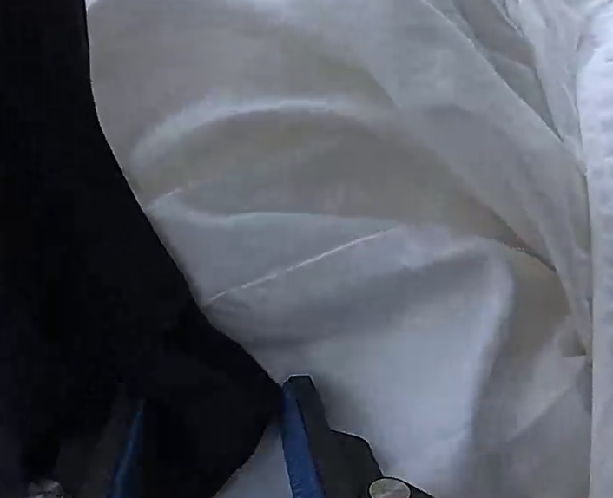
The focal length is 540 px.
Seen from the camera, the spot at pixel (63, 483) lies at a depth of 7.4 cm.
Looking at the spot at pixel (82, 466) and the spot at pixel (240, 384), the one further back is the spot at pixel (240, 384).
The z-distance from the camera to the spot at pixel (129, 134) is 10.5 cm.
Along the camera's viewing axis, the spot at pixel (365, 474) is 8.7 cm out.
